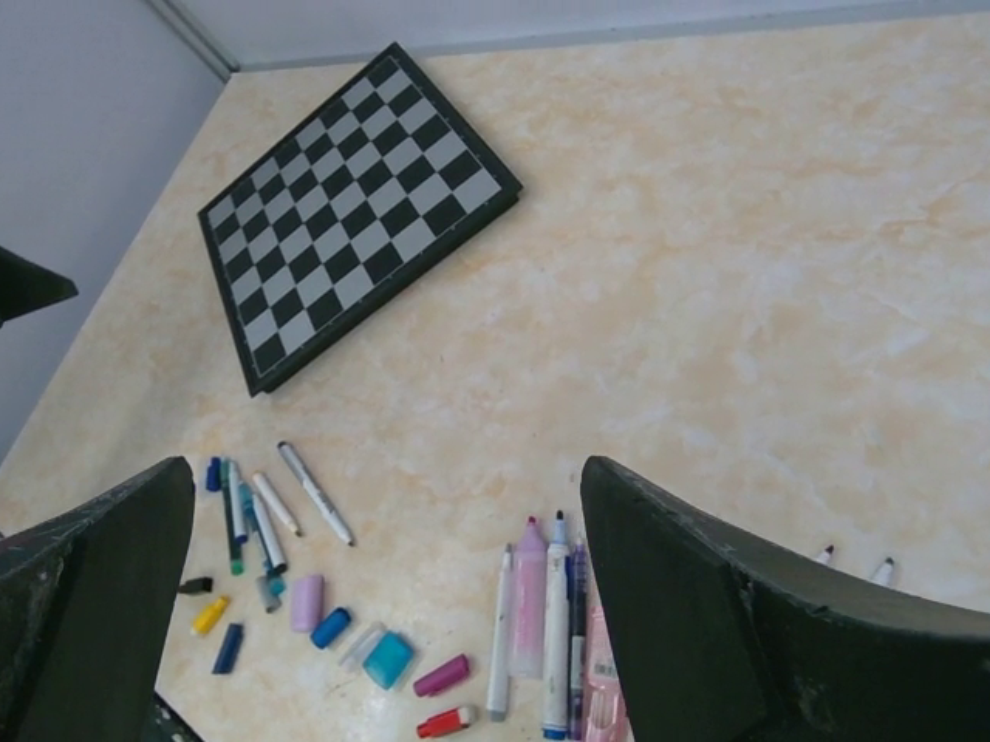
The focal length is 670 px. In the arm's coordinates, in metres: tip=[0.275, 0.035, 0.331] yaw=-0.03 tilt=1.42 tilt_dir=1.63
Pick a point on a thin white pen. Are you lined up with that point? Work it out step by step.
Thin white pen: at (495, 704)
Going straight down, the gripper lands at: (668, 650)
Offset right in the picture ≈ -0.108 m
Offset up in the picture ≈ -0.025 m
Picture right, in the arm's axes = (cos(yaw), sin(yaw)) = (cos(-0.03), sin(-0.03)) = (1.000, -0.030)
Picture up, in the arm's axes = (-sin(yaw), cos(yaw)) = (0.030, 1.000)
Move = offset right × picture right + offset up × picture up = -0.108 × (1.000, -0.030) + (-0.025) × (0.030, 1.000) = (-0.109, -0.022) m
Target = tip + move = (0.275, 0.035) + (-0.109, -0.022) = (0.166, 0.013) m
Length of the move = √((-0.109)² + (-0.022)²) = 0.111 m
Lined up (within 0.02 m)? 0.111 ≥ 0.02, so no
